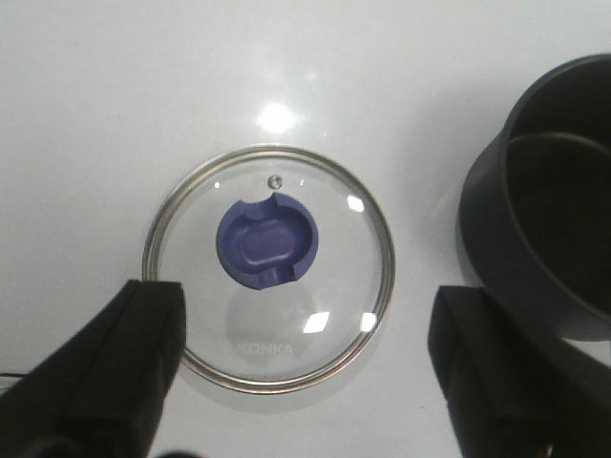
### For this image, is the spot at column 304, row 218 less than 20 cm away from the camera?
no

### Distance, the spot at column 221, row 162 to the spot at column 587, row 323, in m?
I'd say 0.260 m.

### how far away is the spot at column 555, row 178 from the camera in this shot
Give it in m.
Its depth is about 0.368 m.

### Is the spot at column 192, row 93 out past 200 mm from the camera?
yes

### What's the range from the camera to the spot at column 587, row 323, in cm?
Depth: 25.5 cm.

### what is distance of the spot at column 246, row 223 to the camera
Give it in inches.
11.4 in from the camera.

